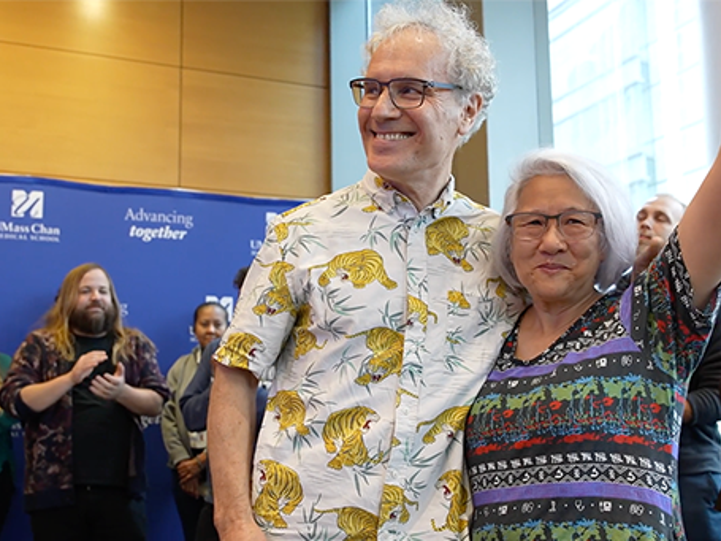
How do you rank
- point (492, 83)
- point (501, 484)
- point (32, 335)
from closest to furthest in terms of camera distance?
1. point (501, 484)
2. point (492, 83)
3. point (32, 335)

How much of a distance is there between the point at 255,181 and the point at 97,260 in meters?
1.26

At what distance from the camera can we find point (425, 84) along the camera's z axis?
1518mm

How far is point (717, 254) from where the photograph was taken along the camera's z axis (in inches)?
47.8

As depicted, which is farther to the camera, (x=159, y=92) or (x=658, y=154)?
(x=159, y=92)

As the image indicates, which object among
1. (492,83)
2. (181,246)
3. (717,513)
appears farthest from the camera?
(181,246)

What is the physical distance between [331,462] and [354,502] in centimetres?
7

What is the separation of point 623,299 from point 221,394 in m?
0.67

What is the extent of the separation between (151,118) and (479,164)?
2.46 meters

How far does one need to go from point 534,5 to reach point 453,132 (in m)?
2.65

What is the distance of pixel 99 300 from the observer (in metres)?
3.77

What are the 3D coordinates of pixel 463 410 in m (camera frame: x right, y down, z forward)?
(0.17, 0.23, 1.43)

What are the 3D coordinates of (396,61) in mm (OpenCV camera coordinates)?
(63, -365, 1523)

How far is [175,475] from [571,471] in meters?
3.32

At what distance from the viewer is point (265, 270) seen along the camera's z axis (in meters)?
1.49

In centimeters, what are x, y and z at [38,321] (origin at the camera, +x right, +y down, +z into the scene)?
(-170, 27, 459)

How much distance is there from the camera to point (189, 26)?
18.3 feet

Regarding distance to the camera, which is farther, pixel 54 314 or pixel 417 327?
pixel 54 314

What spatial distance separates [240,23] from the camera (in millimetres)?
5716

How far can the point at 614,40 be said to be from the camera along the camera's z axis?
3669mm

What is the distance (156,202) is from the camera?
493 centimetres

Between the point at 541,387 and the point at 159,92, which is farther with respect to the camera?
the point at 159,92

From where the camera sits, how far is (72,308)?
3.78 m
